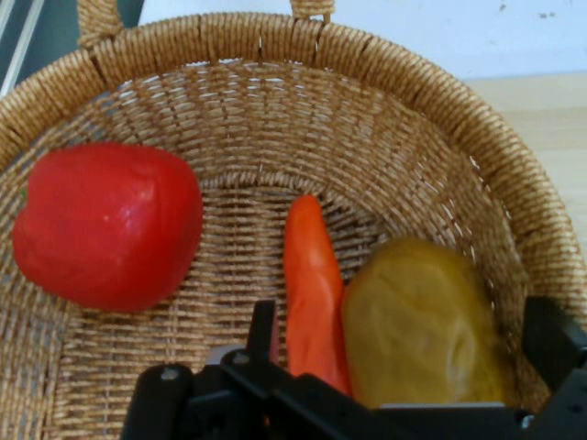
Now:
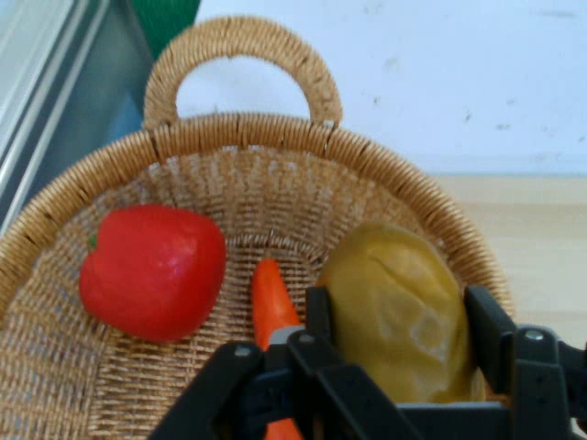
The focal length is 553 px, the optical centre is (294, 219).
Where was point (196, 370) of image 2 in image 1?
[179, 340]
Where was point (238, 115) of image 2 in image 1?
[199, 17]
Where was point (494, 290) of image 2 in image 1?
[549, 222]
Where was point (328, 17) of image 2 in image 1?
out of view
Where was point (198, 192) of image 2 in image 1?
[165, 125]
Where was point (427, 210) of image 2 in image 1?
[454, 121]
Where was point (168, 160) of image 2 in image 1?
[120, 86]
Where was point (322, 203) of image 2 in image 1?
[319, 127]
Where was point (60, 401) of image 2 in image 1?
[19, 386]
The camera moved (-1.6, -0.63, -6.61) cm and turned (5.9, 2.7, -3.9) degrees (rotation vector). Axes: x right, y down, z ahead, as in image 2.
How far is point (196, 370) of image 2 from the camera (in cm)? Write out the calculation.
Match in image 1: (179, 340)
Lens distortion: small
With the camera's turn undone = (179, 340) rotated by (-5.9, -2.7, 3.9) degrees = (138, 394)
Shift in x = 138 - 196 = -58 px
Pixels from centre = 138 - 294 = -156 px
Depth = (focal length * move right - pixels from centre * move ahead) / shift = (553 * (-1.6) - (-156) * (-6.61)) / (-58) = (-884.8 - 1031.16) / (-58) = -1915.96 / (-58) = 33.0 cm
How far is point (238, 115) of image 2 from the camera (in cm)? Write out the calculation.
Match in image 1: (199, 17)
Lens distortion: small
With the camera's turn undone = (199, 17) rotated by (-5.9, -2.7, 3.9) degrees = (187, 71)
Shift in x = 187 - 238 = -51 px
Pixels from centre = 187 - 294 = -107 px
Depth = (focal length * move right - pixels from centre * move ahead) / shift = (553 * (-1.6) - (-107) * (-6.61)) / (-51) = (-884.8 - 707.27) / (-51) = -1592.07 / (-51) = 31.2 cm
